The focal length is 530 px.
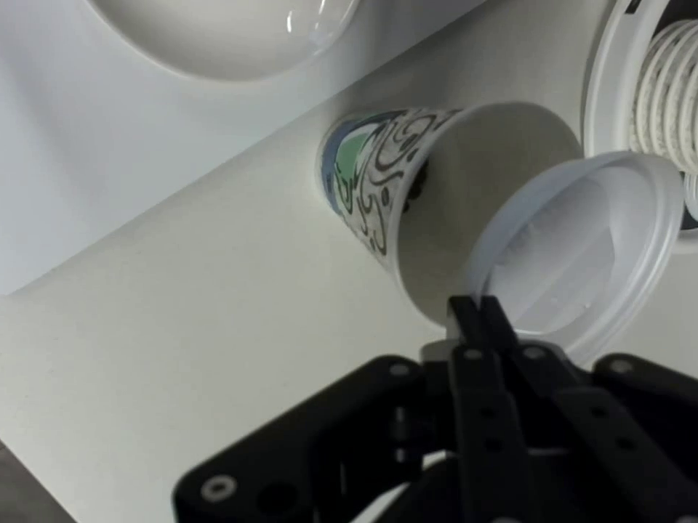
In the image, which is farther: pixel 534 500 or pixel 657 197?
pixel 657 197

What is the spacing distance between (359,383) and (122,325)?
18.5 centimetres

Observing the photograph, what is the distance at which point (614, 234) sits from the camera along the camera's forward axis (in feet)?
0.629

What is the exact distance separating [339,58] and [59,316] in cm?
17.6

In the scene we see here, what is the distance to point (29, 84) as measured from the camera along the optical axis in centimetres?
21.3

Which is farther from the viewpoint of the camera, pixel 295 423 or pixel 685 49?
pixel 685 49

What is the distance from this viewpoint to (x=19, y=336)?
24.6cm

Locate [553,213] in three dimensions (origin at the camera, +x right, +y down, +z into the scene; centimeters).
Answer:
(7.2, -1.7, 18.5)

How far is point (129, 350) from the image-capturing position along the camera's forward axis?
0.269 meters

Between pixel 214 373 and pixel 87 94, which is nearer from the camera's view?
pixel 87 94

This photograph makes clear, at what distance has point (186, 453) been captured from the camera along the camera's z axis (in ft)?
0.995

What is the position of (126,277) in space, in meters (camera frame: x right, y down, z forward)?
(-0.104, 0.007, 0.255)

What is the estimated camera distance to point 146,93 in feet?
0.753

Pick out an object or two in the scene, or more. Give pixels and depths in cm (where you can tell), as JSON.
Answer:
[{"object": "cup", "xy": [450, 211]}, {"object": "lid", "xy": [574, 253], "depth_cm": 19.4}]

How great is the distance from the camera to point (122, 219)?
0.801 feet

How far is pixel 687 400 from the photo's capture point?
0.104 m

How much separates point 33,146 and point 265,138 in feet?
0.310
